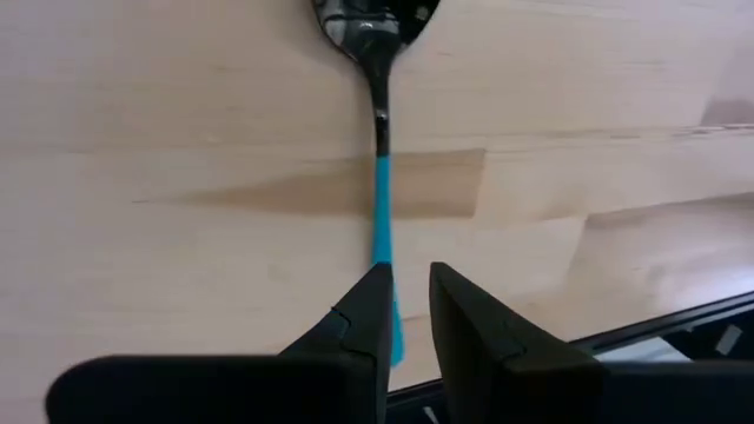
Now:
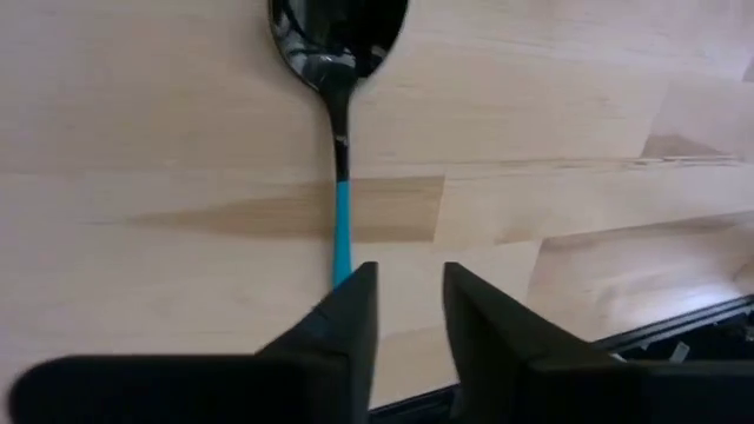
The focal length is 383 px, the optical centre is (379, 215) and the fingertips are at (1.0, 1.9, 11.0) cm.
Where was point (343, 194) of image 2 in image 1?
[382, 172]
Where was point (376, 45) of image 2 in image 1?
[422, 7]
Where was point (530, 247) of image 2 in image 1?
[575, 224]
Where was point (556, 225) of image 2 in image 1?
[603, 200]
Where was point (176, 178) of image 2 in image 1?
[218, 155]
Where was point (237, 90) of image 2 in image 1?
[276, 61]
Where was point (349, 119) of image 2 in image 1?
[389, 91]
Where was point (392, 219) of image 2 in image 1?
[433, 195]
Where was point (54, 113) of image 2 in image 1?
[100, 91]
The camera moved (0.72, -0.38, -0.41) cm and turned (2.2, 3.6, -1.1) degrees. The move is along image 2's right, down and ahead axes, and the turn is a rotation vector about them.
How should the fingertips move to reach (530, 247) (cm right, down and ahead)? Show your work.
In image 1: (575, 224)
Lens distortion: small
Without the rotation = (575, 224) rotated by (-2.2, -3.6, 1.1) degrees = (546, 242)
Disparity in x = 546 − 530 = 16 px
Pixels from centre = 546 − 379 = 167 px
Depth = (focal length × move right − pixels from centre × move ahead) ÷ disparity = (383 × 0.72 − 167 × (-0.41)) ÷ 16 = (275.76 − (-68.47)) ÷ 16 = 344.23 ÷ 16 = 21.5 cm
Right of the camera = (x − centre x) × depth ÷ focal length = (530 − 379) × 21.5 ÷ 383 = 8.5 cm
Down from the camera = (y − centre y) × depth ÷ focal length = (247 − 215) × 21.5 ÷ 383 = 1.8 cm
From the fingertips = (right, down, depth) − fingertips = (8.5, 1.8, 21.5) − (1.0, 1.9, 11.0) = (7.5, -0.1, 10.5) cm
Between the fingers? no
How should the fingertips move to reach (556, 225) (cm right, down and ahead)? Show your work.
In image 1: (603, 200)
Lens distortion: small
Without the rotation = (603, 200) rotated by (-2.2, -3.6, 1.1) degrees = (572, 219)
Disparity in x = 572 − 556 = 16 px
Pixels from centre = 572 − 379 = 193 px
Depth = (focal length × move right − pixels from centre × move ahead) ÷ disparity = (383 × 0.72 − 193 × (-0.41)) ÷ 16 = (275.76 − (-79.13)) ÷ 16 = 354.89 ÷ 16 = 22.2 cm
Right of the camera = (x − centre x) × depth ÷ focal length = (556 − 379) × 22.2 ÷ 383 = 10.3 cm
Down from the camera = (y − centre y) × depth ÷ focal length = (225 − 215) × 22.2 ÷ 383 = 0.6 cm
From the fingertips = (right, down, depth) − fingertips = (10.3, 0.6, 22.2) − (1.0, 1.9, 11.0) = (9.3, -1.3, 11.2) cm
Between the fingers? no
